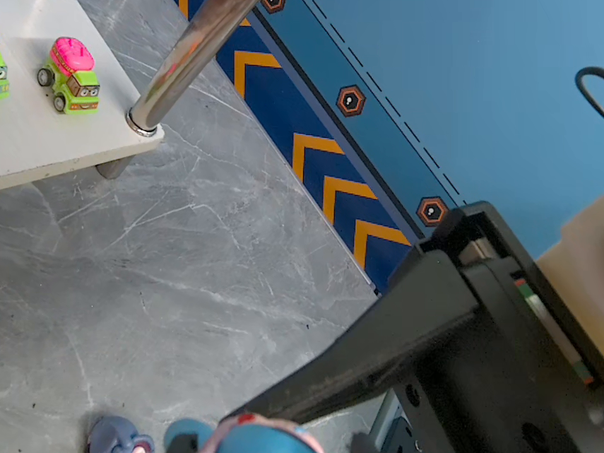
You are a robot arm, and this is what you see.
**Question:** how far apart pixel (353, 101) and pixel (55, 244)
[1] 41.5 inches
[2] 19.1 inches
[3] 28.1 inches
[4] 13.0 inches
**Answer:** 2

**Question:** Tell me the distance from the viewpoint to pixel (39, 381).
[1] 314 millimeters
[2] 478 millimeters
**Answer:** 1

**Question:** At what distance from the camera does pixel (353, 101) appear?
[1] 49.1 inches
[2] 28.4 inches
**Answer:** 2

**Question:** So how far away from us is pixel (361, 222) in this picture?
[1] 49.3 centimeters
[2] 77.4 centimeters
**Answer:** 2

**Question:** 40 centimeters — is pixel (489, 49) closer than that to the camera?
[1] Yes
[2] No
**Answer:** 2

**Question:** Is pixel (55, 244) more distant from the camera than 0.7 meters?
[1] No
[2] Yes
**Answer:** 1

